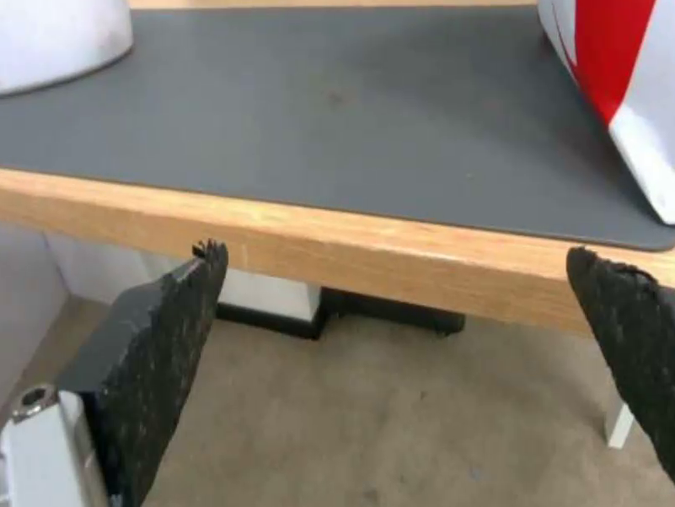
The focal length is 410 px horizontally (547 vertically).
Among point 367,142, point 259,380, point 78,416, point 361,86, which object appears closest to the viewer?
point 78,416

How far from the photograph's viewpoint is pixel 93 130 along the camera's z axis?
338 mm

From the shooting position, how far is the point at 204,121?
329 millimetres

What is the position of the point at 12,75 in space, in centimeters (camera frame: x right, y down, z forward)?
(-28.6, -11.8, 38.3)

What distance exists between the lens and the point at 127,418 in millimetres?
84

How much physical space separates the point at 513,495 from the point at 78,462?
1025 mm

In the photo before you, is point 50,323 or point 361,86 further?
point 50,323

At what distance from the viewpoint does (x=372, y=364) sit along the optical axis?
47.40 inches

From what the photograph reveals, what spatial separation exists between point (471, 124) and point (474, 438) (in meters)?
0.877

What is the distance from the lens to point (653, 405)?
0.285ft

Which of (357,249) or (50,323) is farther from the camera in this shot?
(50,323)

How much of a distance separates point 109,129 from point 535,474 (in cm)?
99.4

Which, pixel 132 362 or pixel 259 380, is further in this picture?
pixel 259 380

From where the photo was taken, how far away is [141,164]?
0.289m

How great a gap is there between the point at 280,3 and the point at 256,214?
47.7 centimetres

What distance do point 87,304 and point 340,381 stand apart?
36.85 inches

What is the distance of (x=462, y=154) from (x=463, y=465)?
86.8 centimetres

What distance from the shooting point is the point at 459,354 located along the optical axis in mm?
1185

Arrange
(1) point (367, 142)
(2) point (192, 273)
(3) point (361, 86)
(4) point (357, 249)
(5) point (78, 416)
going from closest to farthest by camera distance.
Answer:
(5) point (78, 416)
(2) point (192, 273)
(4) point (357, 249)
(1) point (367, 142)
(3) point (361, 86)

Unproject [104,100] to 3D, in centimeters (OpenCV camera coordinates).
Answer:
(-20.8, -10.3, 38.2)

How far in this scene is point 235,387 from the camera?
1203 millimetres

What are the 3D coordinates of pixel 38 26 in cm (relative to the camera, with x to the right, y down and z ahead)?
(-25.7, -14.7, 37.2)

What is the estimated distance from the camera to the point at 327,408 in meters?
1.121
